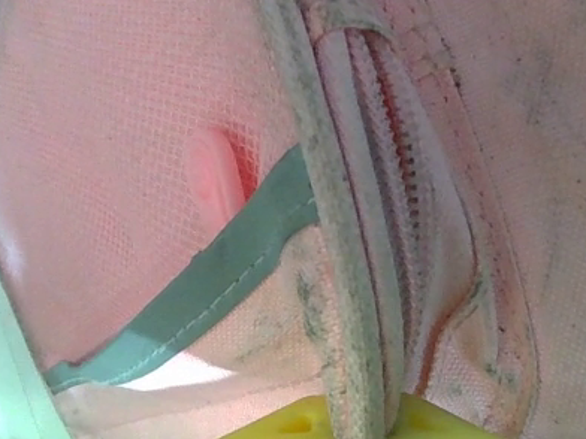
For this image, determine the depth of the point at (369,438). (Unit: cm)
About 7.5 cm.
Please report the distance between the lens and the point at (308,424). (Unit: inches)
3.2 in.
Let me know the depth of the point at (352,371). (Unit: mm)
71 mm, roughly.
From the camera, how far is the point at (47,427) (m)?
It's 0.670 m away.
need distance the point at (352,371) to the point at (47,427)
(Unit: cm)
~69.2 cm
